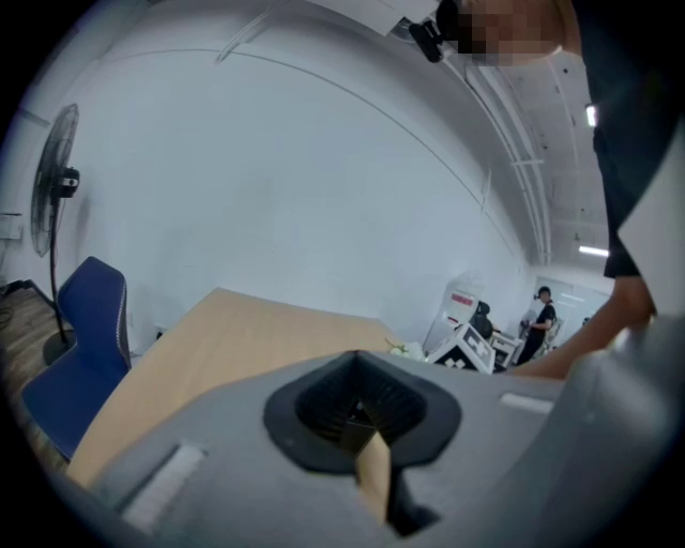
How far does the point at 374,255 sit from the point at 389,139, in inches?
approx. 31.2 in
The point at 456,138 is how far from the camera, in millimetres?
approx. 1138 mm
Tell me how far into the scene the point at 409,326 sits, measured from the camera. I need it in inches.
approx. 49.0 in
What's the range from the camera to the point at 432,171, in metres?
approx. 1.063 m
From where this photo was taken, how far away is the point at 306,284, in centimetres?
approx. 85.6 cm
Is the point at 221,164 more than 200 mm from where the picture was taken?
yes
